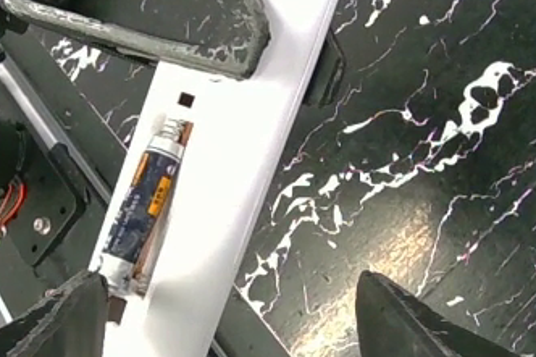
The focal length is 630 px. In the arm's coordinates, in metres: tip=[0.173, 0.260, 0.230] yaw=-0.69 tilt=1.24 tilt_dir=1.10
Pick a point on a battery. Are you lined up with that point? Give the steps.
Battery: at (149, 191)
Going straight down, the gripper lands at: (465, 347)
Gap right in the picture ≈ -0.020 m
Gap up in the picture ≈ 0.026 m
Picture right, in the arm's axes = (cos(yaw), sin(yaw)) = (cos(-0.69), sin(-0.69)) = (0.771, -0.637)
Picture up, in the arm's axes = (-sin(yaw), cos(yaw)) = (0.637, 0.771)
Move = gap right × picture right + gap up × picture up = -0.020 × (0.771, -0.637) + 0.026 × (0.637, 0.771) = (0.001, 0.033) m
New position = tip + move = (0.173, 0.260) + (0.001, 0.033) = (0.174, 0.293) m
Length of the move = √(0.001² + 0.033²) = 0.033 m
Lined up (within 0.02 m)? 0.033 ≥ 0.02, so no
